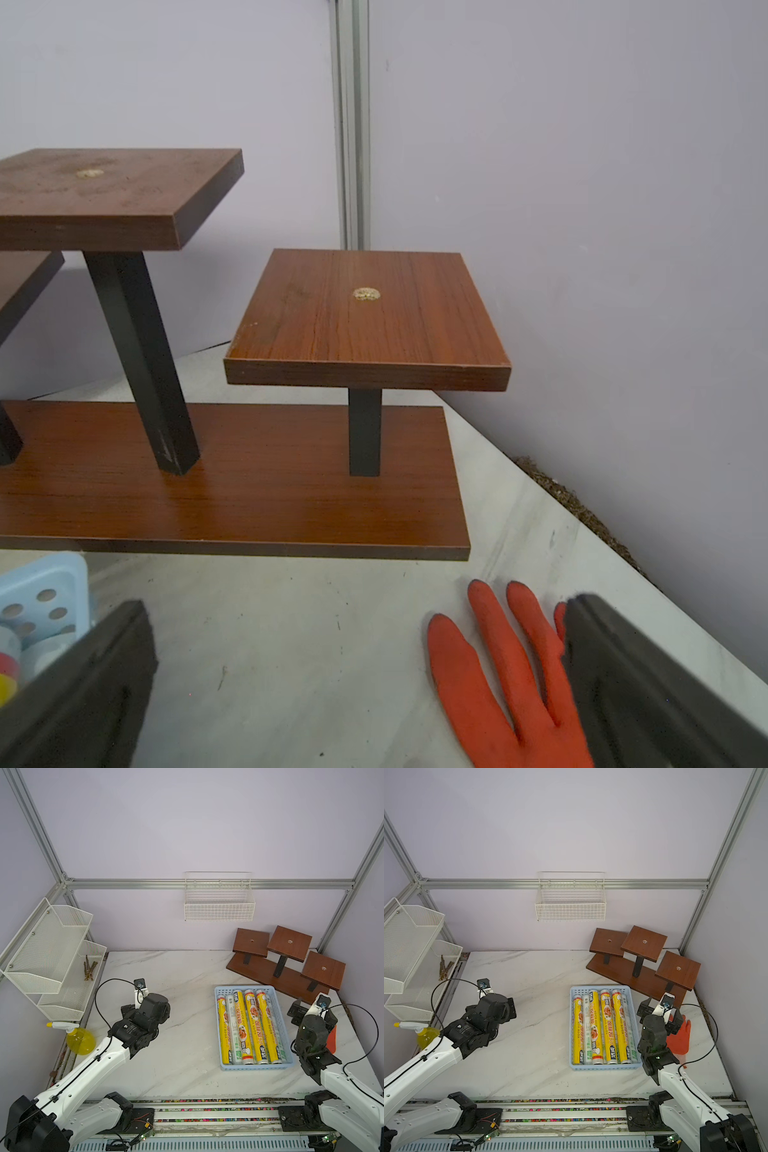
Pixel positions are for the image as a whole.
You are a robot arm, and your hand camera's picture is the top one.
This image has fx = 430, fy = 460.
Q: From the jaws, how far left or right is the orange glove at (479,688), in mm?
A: 69 millimeters right or so.
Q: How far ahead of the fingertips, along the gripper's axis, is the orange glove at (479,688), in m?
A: 0.081 meters along the approach axis.
